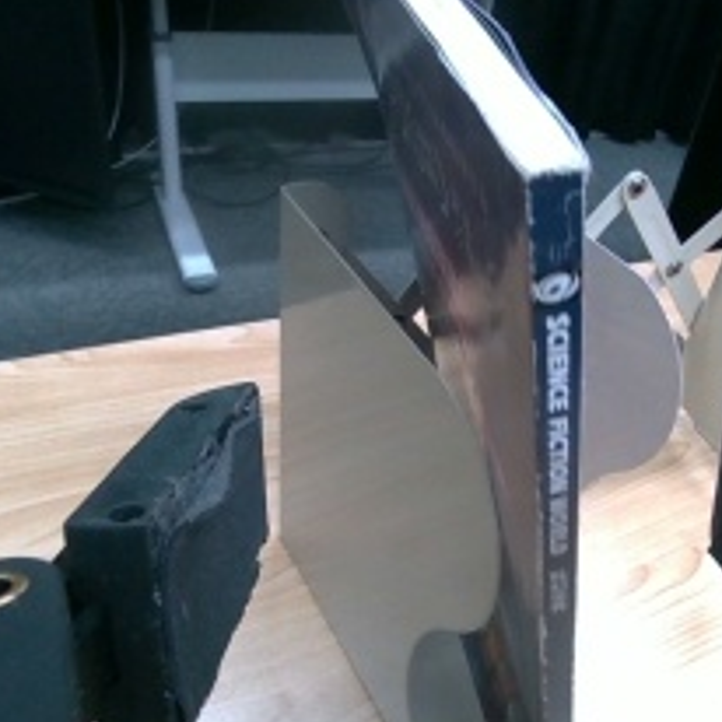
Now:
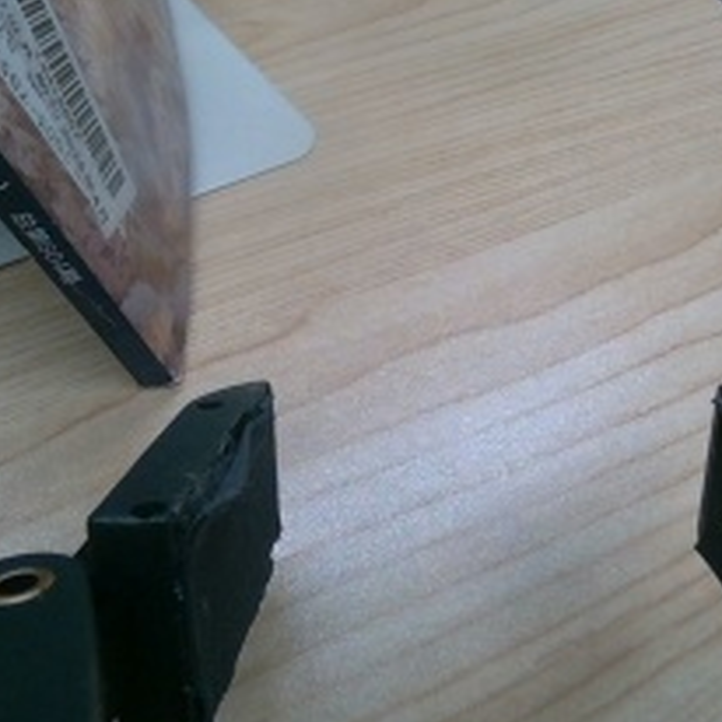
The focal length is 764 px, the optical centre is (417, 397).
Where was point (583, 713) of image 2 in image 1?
out of view
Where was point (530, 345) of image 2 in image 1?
out of view
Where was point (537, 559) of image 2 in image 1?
out of view
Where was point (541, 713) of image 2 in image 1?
out of view
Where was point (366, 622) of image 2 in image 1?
out of view
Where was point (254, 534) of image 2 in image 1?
on the gripper
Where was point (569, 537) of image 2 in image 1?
out of view
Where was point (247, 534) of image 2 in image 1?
on the gripper
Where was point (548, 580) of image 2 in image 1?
out of view
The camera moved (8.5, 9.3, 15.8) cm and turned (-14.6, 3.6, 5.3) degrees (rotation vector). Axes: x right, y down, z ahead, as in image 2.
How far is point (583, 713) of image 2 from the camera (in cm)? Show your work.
Match in image 1: out of view, so can't triangulate
Depth ≈ 10.7 cm
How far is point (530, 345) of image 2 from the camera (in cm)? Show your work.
Match in image 1: out of view, so can't triangulate
Depth ≈ 14.4 cm
